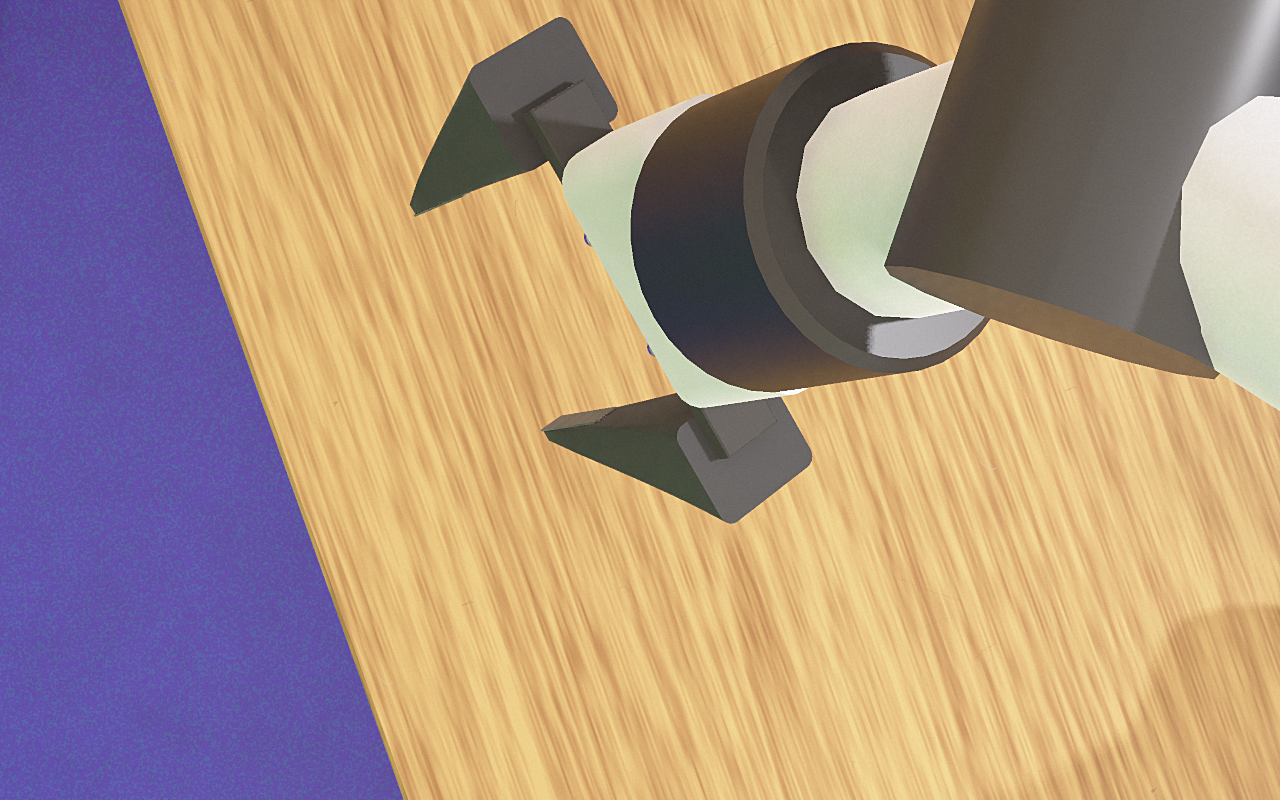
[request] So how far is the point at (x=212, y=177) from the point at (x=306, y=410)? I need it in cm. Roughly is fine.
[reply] 9 cm
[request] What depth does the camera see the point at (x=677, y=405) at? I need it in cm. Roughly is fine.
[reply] 57 cm
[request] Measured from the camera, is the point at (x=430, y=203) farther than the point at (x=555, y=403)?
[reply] no
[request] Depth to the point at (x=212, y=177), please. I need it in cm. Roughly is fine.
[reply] 74 cm
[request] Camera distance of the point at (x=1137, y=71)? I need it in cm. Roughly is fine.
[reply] 35 cm
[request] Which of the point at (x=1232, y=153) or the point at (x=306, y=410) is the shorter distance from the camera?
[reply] the point at (x=1232, y=153)
